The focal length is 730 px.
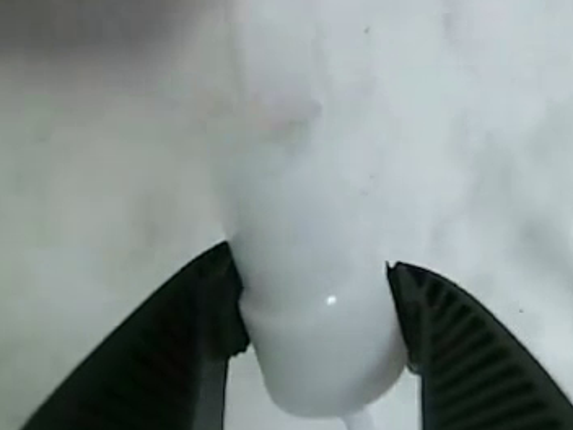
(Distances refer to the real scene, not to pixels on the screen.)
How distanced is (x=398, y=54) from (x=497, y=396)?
0.09m

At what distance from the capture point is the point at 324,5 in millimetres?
158

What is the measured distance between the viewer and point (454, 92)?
6.22 inches

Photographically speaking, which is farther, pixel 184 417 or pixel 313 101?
pixel 313 101

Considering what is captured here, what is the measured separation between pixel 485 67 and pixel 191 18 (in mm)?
65

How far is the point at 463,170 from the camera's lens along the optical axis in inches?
6.39

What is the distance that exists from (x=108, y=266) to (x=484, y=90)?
0.10m

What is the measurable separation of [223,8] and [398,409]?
0.342 feet

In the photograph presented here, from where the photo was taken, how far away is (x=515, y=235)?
165 mm

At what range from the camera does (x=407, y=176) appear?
16.5 centimetres

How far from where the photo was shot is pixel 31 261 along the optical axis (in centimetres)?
18.3

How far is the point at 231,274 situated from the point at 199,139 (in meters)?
0.05

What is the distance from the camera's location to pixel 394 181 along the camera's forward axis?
166 millimetres

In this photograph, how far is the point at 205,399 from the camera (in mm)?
103

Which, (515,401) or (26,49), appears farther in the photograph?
(26,49)

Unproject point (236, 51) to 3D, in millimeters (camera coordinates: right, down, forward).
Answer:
(-11, -36, 163)

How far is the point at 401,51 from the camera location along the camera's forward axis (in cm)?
15.8

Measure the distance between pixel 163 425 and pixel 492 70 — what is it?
10.3 centimetres

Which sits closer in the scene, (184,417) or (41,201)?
(184,417)

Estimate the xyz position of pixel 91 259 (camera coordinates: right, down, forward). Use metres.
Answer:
(-0.046, 0.011, 0.181)

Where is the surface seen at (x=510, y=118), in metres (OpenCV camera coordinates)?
(0.049, -0.021, 0.157)
